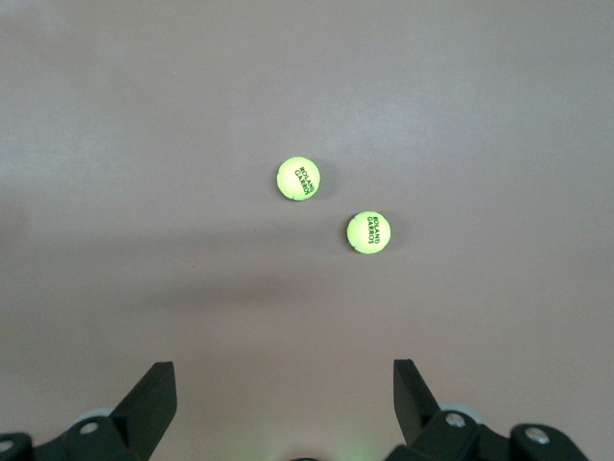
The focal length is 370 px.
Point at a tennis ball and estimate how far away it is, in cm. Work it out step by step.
Pixel: (299, 173)
Endpoints: (298, 157), (298, 200)
Apparent span = 200 − 157 = 43 px
Real span ≈ 6.7 cm
Depth = focal length × real span / apparent span = 370 × 6.7 / 43 = 57.7 cm
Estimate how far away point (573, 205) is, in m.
0.625
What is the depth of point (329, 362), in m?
0.683
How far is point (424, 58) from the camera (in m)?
0.592
